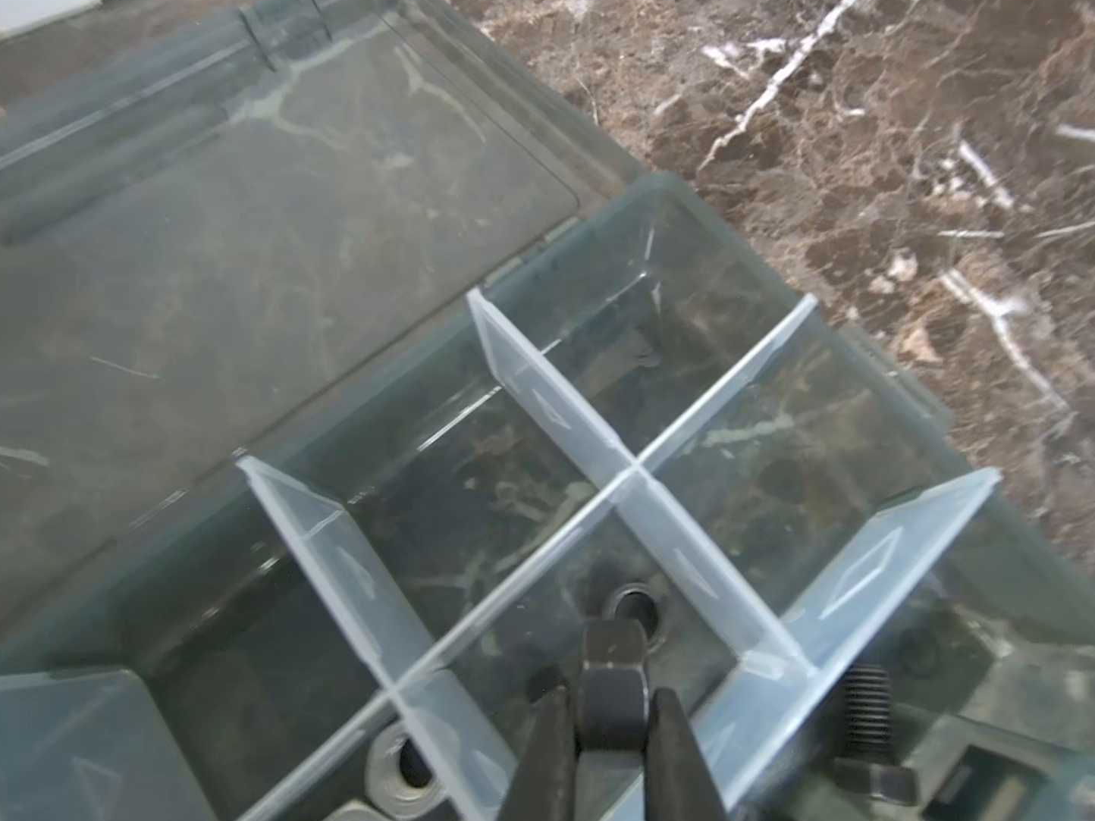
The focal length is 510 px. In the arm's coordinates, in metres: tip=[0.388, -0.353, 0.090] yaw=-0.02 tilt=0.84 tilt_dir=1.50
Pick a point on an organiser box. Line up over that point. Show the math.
Organiser box: pixel (698, 205)
Going straight down, the gripper lands at: (608, 717)
Offset right in the image: about 0.030 m
Offset up in the image: about 0.137 m
Image right, in the arm's axes = (cos(yaw), sin(yaw)) = (cos(-0.02), sin(-0.02)) = (1.000, -0.020)
Image up, in the arm's axes = (-sin(yaw), cos(yaw)) = (0.020, 1.000)
Move = offset right * image right + offset up * image up = 0.030 * (1.000, -0.020) + 0.137 * (0.020, 1.000) = (0.033, 0.136) m
New position = tip + move = (0.388, -0.353) + (0.033, 0.136) = (0.421, -0.217) m
Distance to move = sqrt(0.033^2 + 0.136^2) = 0.140 m
Already lined up (within 0.02 m)? 0.140 >= 0.02, so no
